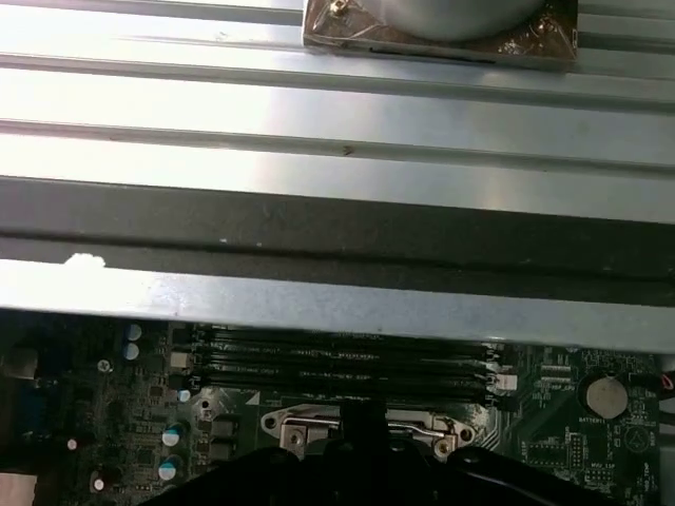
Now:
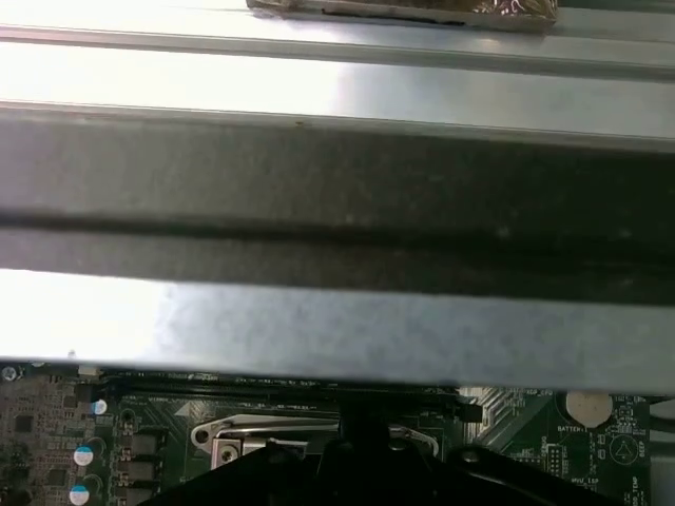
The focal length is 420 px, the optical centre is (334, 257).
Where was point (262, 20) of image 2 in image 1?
[317, 56]
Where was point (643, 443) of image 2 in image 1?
[654, 433]
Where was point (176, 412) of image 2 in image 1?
[248, 401]
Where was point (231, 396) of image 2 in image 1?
[295, 388]
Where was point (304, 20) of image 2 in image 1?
[353, 57]
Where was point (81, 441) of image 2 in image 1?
[165, 425]
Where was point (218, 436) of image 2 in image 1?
[285, 423]
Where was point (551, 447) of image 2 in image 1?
[573, 436]
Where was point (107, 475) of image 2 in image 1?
[187, 456]
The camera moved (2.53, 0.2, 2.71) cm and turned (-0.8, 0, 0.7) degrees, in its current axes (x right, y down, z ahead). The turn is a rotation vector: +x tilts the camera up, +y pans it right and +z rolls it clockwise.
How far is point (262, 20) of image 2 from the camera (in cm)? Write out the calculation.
Same point in image 1: (317, 56)
Lens distortion: small
Without the rotation = (317, 56) rotated by (0.8, 0, -0.7) degrees = (314, 49)
Disparity in x = 314 - 262 = 52 px
Pixels from centre = 314 - 334 = -20 px
Depth = (focal length * move right - pixels from centre * move ahead) / disparity = (420 * 2.53 - (-20) * 2.71) / 52 = (1062.6 - (-54.2)) / 52 = 1116.8 / 52 = 21.5 cm
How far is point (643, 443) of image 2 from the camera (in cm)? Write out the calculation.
Same point in image 1: (654, 433)
Lens distortion: small
Without the rotation = (654, 433) rotated by (0.8, 0, -0.7) degrees = (654, 422)
Disparity in y = 422 - 443 = -21 px
Pixels from centre = 422 - 257 = 165 px
Depth = (focal length * move down - pixels from centre * move ahead) / disparity = (420 * 0.2 - 165 * 2.71) / (-21) = (84 - 447.15) / (-21) = -363.15 / (-21) = 17.3 cm
